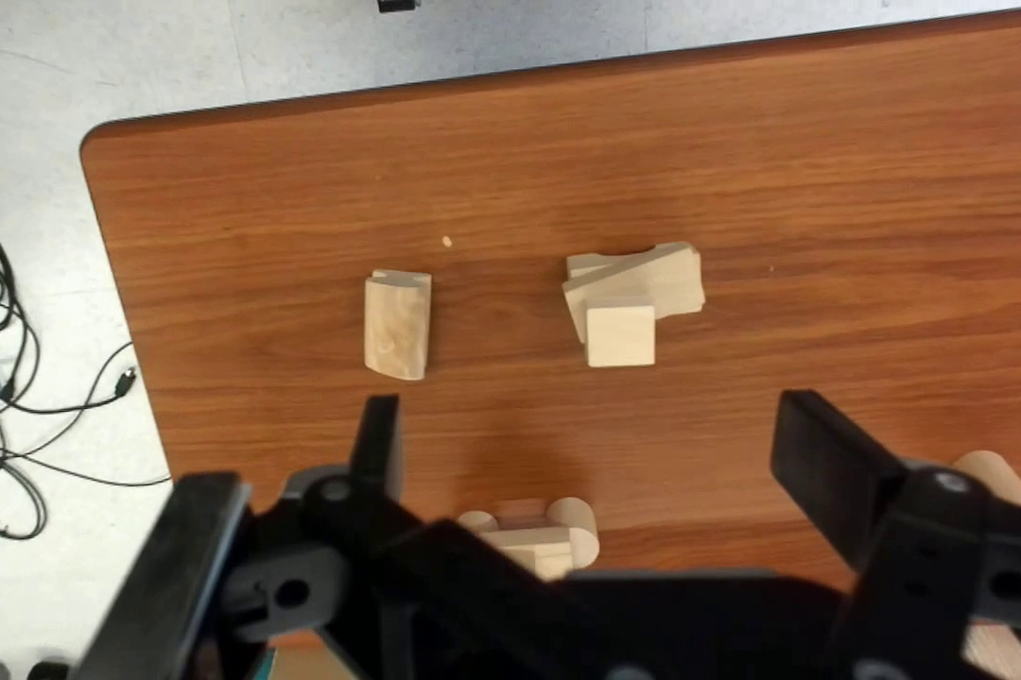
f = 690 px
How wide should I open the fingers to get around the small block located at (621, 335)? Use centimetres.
3 cm
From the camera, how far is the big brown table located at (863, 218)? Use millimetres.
359 mm
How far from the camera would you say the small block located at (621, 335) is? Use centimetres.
34 cm
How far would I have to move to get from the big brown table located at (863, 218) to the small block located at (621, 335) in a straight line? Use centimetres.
14 cm
